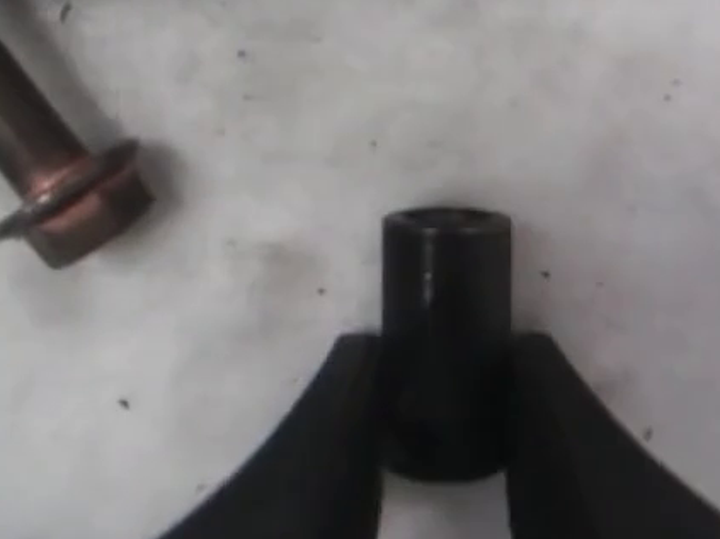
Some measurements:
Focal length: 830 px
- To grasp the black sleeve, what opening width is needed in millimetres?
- Approximately 17 mm.
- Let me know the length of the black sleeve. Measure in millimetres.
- Approximately 36 mm.
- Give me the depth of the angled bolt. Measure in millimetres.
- Approximately 108 mm.
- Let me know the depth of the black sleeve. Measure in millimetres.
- Approximately 108 mm.
